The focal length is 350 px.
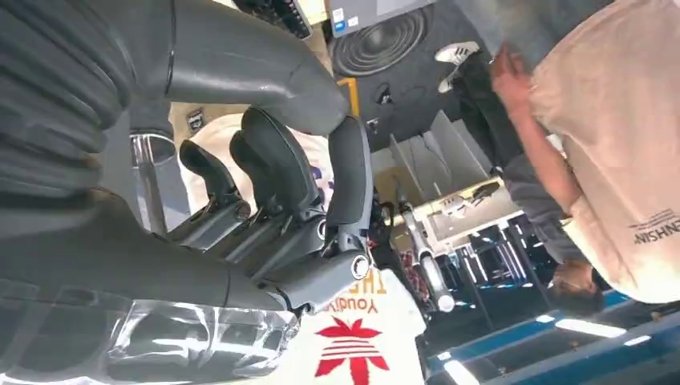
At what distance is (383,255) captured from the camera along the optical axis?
6.470ft
